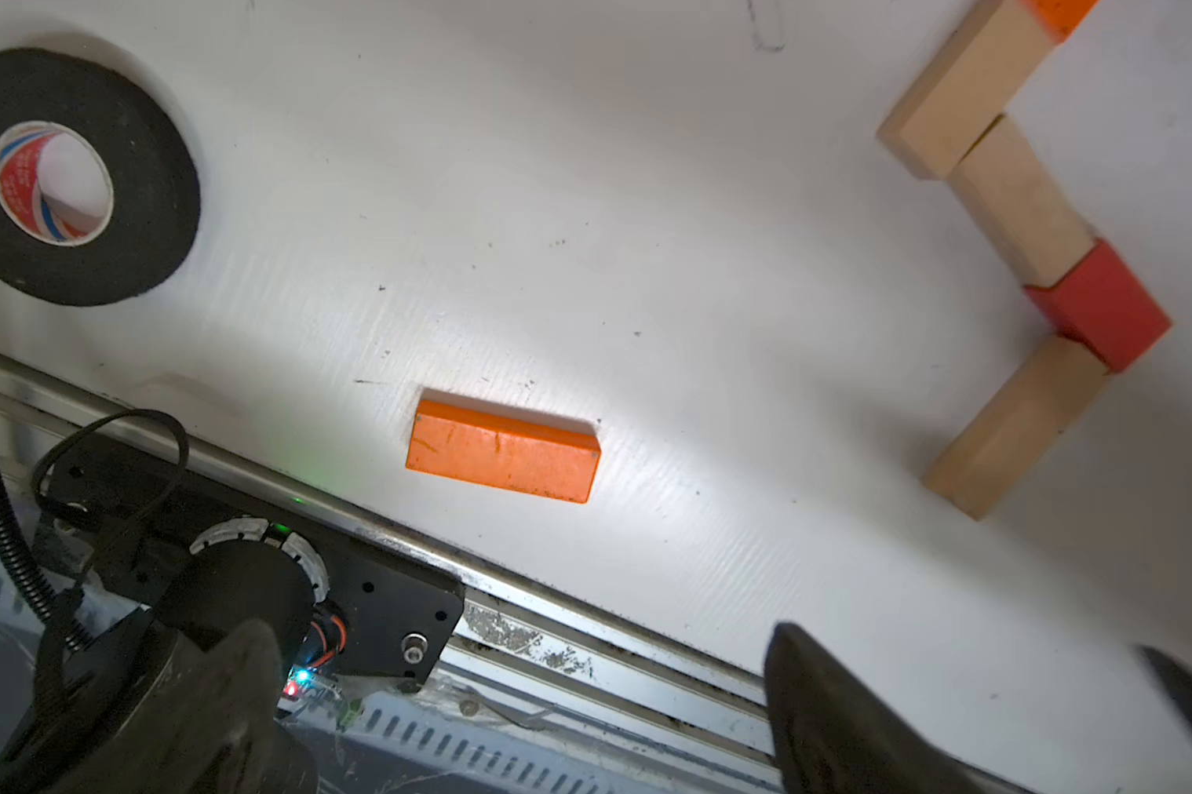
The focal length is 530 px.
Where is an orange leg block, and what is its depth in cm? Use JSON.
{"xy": [474, 446], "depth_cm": 23.9}
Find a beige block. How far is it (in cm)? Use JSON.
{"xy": [992, 53], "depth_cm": 20.3}
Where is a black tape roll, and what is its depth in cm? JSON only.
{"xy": [3, 106], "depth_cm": 18.5}
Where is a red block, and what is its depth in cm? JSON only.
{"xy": [1097, 305], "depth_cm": 23.4}
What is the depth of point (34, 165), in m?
0.207
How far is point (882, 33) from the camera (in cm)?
21.1
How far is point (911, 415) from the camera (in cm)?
26.1
